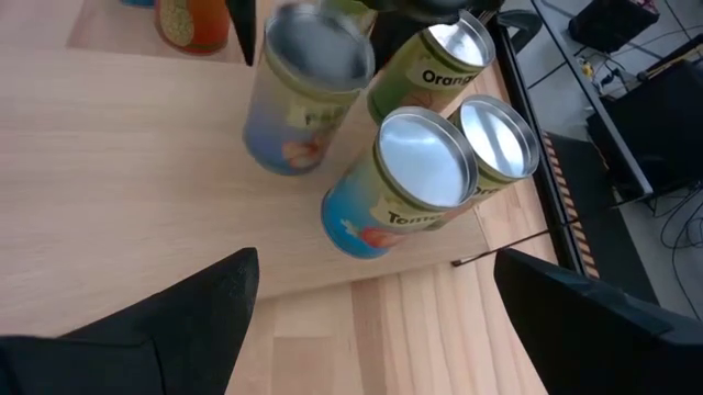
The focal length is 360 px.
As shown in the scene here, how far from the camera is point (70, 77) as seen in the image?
24.7 cm

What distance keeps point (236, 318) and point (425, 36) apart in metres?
0.253

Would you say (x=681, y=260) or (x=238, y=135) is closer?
(x=238, y=135)

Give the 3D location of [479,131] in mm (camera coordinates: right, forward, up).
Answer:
(88, 239, 47)

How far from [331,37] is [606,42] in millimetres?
3382

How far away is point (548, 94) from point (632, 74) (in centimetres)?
80.9

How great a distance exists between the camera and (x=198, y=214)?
242 mm

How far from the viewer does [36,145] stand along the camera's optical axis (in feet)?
0.725

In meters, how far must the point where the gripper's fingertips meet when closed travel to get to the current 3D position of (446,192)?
0.113

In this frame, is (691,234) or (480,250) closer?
(480,250)

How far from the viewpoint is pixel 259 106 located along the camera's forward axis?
0.233m

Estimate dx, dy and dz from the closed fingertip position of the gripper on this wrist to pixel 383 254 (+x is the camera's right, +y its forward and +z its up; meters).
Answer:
(0.017, 0.175, -0.024)

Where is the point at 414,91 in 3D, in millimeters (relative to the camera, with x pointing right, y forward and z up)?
(55, 298, 91)

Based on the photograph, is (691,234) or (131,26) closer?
(131,26)

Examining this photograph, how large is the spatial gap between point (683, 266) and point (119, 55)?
2.811 meters

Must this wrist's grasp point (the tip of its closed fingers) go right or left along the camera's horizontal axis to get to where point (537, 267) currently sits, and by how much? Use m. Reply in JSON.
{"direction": "right", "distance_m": 0.037}

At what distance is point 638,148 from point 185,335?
2.479 meters

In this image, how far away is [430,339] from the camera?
12.55 inches

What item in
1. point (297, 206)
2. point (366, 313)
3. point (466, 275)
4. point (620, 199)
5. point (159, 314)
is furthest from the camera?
point (620, 199)

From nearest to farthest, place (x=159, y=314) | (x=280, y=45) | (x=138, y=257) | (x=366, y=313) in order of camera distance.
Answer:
(x=159, y=314) < (x=280, y=45) < (x=138, y=257) < (x=366, y=313)

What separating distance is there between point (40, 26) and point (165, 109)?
0.144 metres

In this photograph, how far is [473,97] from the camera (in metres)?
0.251

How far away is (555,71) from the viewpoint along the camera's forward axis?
245.6 centimetres

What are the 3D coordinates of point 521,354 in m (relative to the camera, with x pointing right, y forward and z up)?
(0.172, 0.353, -0.155)

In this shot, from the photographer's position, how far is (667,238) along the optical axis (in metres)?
2.108

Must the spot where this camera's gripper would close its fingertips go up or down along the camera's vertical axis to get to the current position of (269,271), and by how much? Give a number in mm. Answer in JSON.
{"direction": "down", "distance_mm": 31}

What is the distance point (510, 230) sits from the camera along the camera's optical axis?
41.8cm
